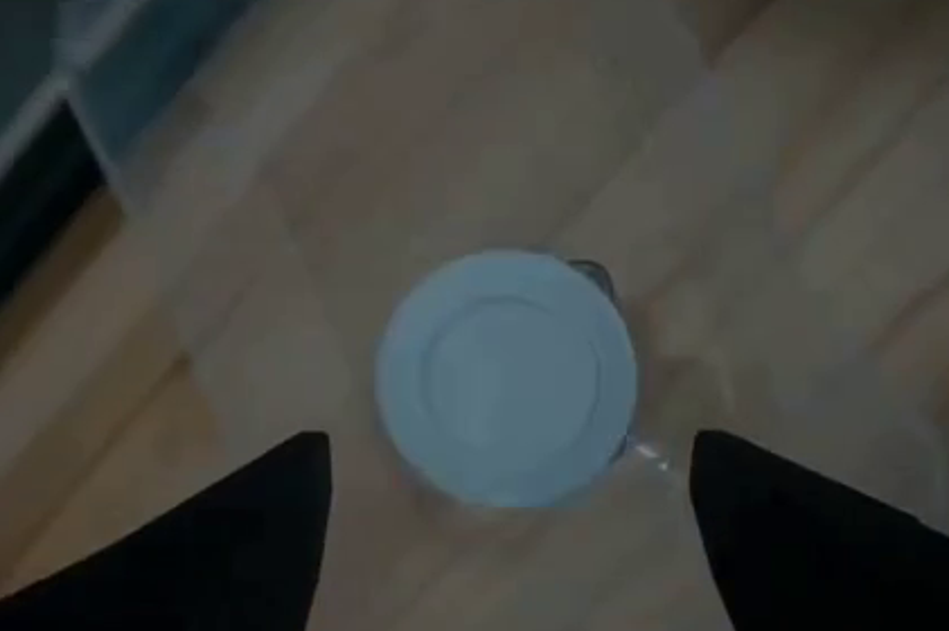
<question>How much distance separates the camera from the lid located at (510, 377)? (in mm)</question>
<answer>123 millimeters</answer>
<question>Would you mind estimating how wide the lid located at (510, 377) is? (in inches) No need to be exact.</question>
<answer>2 inches</answer>
